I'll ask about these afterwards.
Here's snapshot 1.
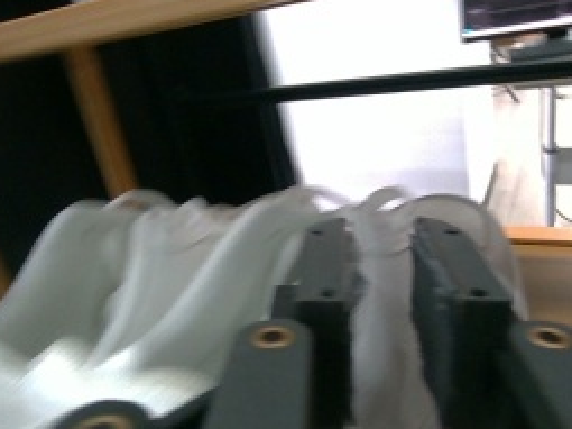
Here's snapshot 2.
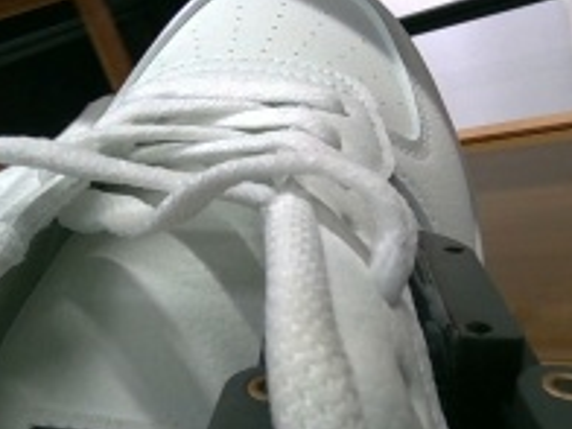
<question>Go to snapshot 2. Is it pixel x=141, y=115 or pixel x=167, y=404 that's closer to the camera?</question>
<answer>Pixel x=167, y=404</answer>
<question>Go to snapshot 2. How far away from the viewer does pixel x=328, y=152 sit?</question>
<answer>0.1 m</answer>
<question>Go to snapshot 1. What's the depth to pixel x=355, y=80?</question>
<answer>1.2 m</answer>
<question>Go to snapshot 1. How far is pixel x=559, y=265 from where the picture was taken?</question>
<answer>0.3 m</answer>
